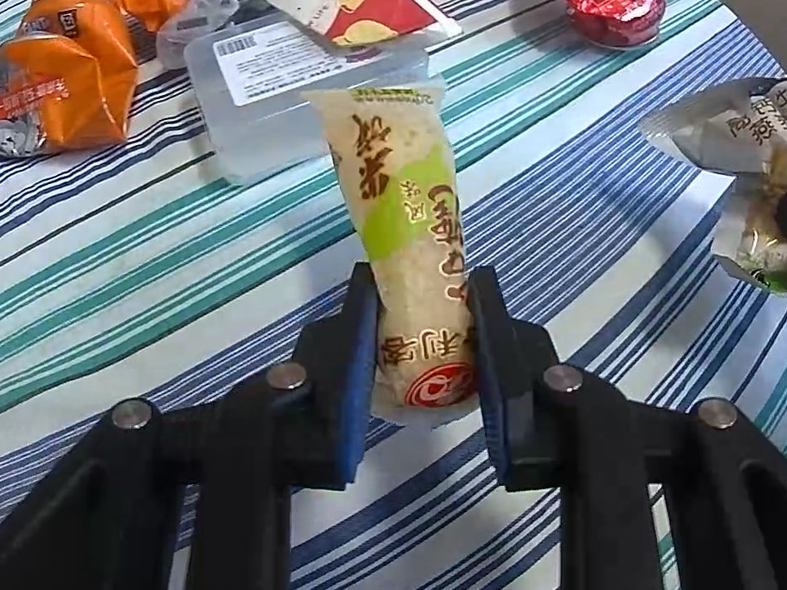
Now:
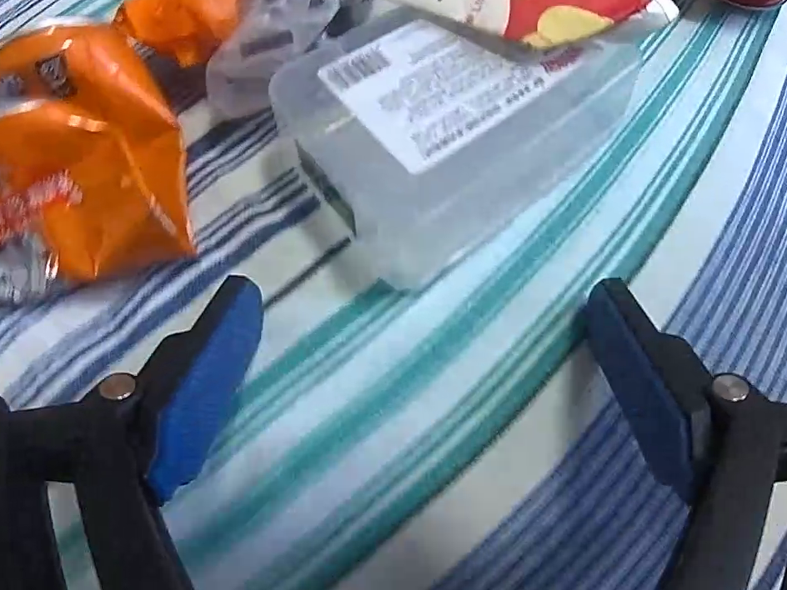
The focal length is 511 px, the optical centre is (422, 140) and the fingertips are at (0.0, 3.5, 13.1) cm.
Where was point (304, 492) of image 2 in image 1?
[139, 291]
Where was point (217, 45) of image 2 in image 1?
[166, 20]
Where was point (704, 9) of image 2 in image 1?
[560, 43]
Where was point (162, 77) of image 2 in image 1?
[137, 37]
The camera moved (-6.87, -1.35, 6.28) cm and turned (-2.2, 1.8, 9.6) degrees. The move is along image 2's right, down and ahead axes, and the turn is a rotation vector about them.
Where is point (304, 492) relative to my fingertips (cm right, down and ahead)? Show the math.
Match in image 1: (139, 291)
Lens distortion: too large to triangulate
Depth by eye ≈ 9.0 cm
Right of the camera ≈ -2.6 cm
Down from the camera ≈ 7.6 cm
Offset = (right, down, depth) - fingertips = (-2.6, 7.6, 9.0) - (0.0, 3.5, 13.1) = (-2.6, 4.1, -4.1) cm
Between the fingers? no
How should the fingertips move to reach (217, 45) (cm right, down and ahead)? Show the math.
Match in image 1: (166, 20)
Lens distortion: too large to triangulate
Depth by eye ≈ 13.7 cm
Right of the camera ≈ -5.9 cm
Down from the camera ≈ -2.7 cm
Offset = (right, down, depth) - fingertips = (-5.9, -2.7, 13.7) - (0.0, 3.5, 13.1) = (-5.9, -6.2, 0.6) cm
Between the fingers? no
